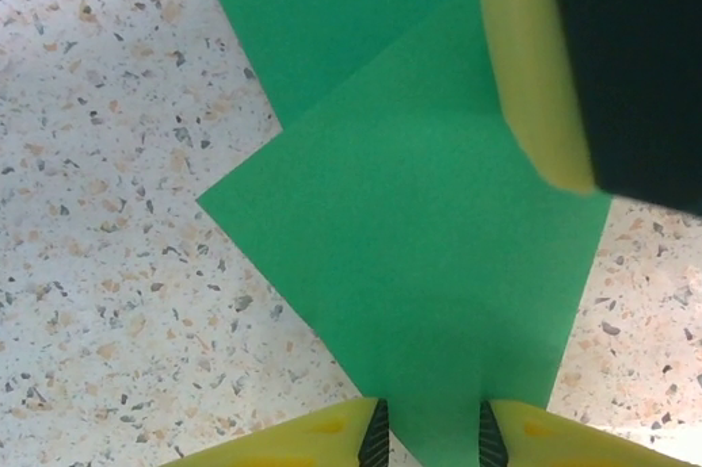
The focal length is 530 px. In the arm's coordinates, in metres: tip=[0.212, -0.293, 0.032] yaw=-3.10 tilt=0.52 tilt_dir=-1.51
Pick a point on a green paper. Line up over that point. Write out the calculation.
Green paper: at (395, 214)
Going straight down, the gripper lands at: (435, 405)
Error right in the picture ≈ -0.007 m
Error up in the picture ≈ 0.037 m
Picture right, in the arm's axes = (cos(yaw), sin(yaw)) = (cos(-3.10), sin(-3.10)) = (-0.999, -0.042)
Picture up, in the arm's axes = (-sin(yaw), cos(yaw)) = (0.042, -0.999)
Move = error right × picture right + error up × picture up = -0.007 × (-0.999, -0.042) + 0.037 × (0.042, -0.999) = (0.009, -0.037) m
New position = tip + move = (0.212, -0.293) + (0.009, -0.037) = (0.221, -0.330) m
Length of the move = √(0.009² + (-0.037)²) = 0.038 m
Lined up before the move (within 0.02 m)? 0.038 ≥ 0.02, so no
